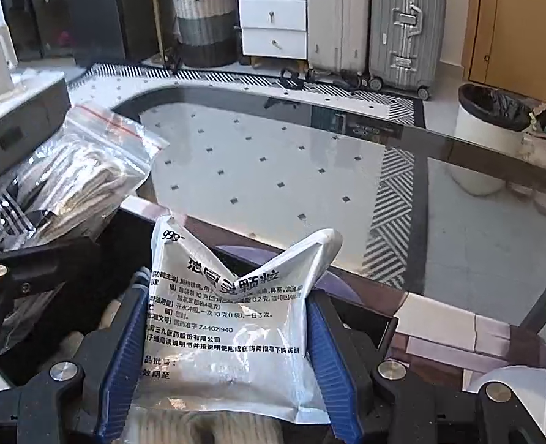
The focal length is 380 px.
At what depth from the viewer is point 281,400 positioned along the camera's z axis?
0.359 feet

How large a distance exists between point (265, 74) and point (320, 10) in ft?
1.522

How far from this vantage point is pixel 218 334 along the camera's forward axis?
0.118 meters

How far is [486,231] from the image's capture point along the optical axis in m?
0.341

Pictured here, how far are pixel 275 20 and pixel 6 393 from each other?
191.1 cm

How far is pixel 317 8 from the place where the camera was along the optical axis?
5.109ft

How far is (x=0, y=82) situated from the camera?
839mm

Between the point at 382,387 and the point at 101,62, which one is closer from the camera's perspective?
the point at 382,387

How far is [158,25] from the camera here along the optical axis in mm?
2017

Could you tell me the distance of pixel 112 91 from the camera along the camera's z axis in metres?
1.761

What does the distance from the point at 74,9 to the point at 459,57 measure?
2.410 meters

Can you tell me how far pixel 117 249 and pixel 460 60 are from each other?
7.515 feet

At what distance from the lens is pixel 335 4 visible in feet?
4.970

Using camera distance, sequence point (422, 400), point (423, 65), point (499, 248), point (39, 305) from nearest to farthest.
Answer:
point (422, 400) → point (39, 305) → point (499, 248) → point (423, 65)

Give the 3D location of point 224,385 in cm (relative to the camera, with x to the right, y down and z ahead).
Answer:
(-1.4, 5.1, 10.9)

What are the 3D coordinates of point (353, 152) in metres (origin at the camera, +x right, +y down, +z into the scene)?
(0.099, -0.083, 0.445)

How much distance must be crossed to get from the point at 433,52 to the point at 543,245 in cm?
148.6

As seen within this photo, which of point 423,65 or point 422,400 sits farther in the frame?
point 423,65

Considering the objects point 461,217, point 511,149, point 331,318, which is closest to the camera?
point 331,318

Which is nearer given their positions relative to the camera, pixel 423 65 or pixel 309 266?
pixel 309 266

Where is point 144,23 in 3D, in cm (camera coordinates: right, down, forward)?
(-76.6, -122.3, 198.3)

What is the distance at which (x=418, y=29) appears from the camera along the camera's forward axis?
1.436 m

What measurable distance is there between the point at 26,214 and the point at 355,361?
0.470ft
